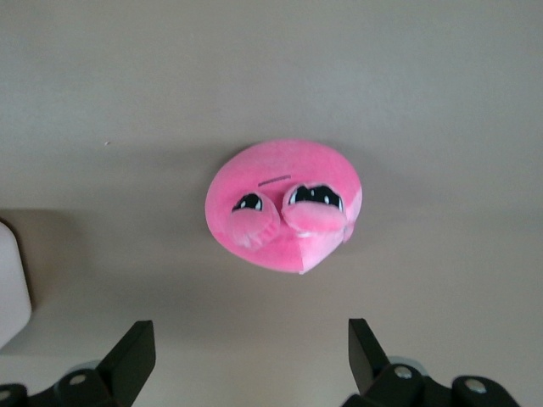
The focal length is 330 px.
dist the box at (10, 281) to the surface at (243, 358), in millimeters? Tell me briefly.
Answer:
I get 366 millimeters.
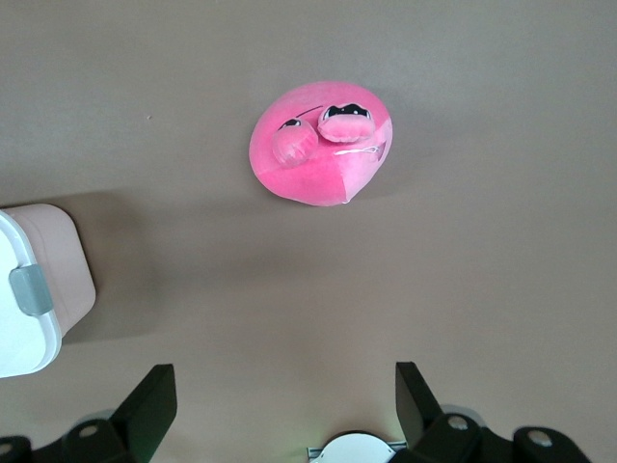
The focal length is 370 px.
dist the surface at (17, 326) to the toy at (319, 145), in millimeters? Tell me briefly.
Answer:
I get 448 millimeters.
